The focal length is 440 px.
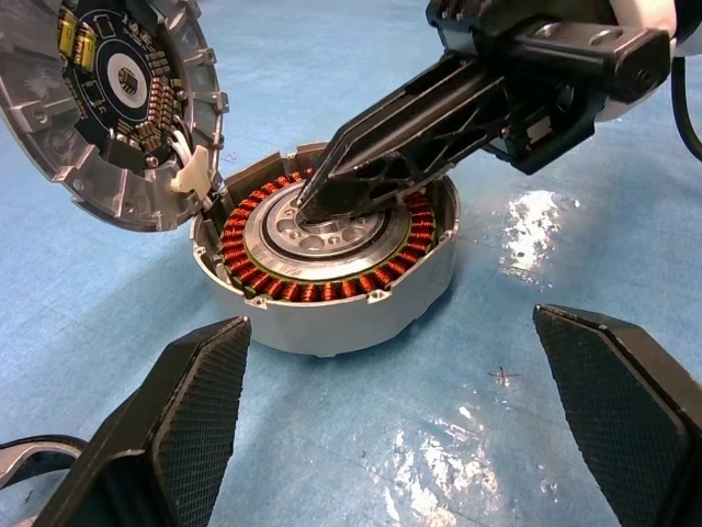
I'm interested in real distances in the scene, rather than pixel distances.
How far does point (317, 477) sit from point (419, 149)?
0.340 feet

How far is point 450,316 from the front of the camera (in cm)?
16.0

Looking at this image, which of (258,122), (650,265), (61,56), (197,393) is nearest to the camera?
(197,393)

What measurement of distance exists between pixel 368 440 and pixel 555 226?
12.8 cm

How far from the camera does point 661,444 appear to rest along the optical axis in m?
0.063

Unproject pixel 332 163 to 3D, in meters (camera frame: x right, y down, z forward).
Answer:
(-0.006, -0.036, 0.143)

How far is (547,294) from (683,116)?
11.9 centimetres

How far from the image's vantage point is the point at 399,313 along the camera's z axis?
0.451 ft

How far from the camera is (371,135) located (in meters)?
0.138

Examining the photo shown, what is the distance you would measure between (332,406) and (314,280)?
4.1 cm

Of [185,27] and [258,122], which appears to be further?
[258,122]

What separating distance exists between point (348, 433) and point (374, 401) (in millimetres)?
13

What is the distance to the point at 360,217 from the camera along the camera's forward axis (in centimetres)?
15.4

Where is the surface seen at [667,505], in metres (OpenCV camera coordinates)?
(0.047, 0.034, 0.063)

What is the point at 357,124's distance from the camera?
0.474ft

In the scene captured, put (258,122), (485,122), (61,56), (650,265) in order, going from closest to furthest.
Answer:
(61,56), (485,122), (650,265), (258,122)

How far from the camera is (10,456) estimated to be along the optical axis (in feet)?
0.383

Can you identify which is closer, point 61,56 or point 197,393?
point 197,393

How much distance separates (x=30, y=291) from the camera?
181 millimetres

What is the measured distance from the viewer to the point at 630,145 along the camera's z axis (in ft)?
0.767

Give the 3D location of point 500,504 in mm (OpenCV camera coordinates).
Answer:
(41, 64, 118)

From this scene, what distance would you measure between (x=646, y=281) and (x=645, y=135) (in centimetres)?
12.1

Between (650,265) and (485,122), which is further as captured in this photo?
(650,265)
